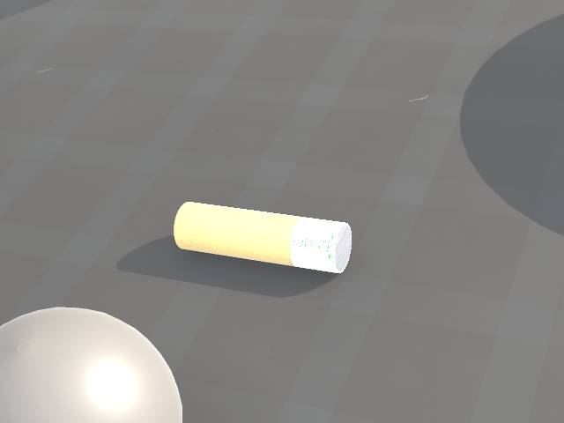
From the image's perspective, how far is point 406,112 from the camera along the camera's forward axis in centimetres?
41.3

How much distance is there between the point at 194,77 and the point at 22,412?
0.259m

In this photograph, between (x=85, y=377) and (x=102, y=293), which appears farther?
(x=102, y=293)

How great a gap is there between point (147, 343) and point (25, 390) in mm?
40

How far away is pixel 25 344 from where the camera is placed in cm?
24.8

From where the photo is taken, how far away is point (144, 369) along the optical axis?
0.255 metres

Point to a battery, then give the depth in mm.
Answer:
(263,236), 343 mm

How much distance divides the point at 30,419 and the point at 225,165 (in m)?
0.189

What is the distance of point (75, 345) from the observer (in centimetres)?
24.8

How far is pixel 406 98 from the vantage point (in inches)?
16.58

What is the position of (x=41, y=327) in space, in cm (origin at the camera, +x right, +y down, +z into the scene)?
(-6.4, 3.1, 25.3)

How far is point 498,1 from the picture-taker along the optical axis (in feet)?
1.546

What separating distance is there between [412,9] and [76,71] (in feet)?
0.576

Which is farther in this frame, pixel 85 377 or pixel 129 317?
pixel 129 317

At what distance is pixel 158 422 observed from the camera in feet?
0.827

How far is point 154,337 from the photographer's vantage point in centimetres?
33.6

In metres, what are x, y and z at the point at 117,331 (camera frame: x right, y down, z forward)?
(-0.045, 0.033, 0.260)

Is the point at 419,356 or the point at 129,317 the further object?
the point at 129,317
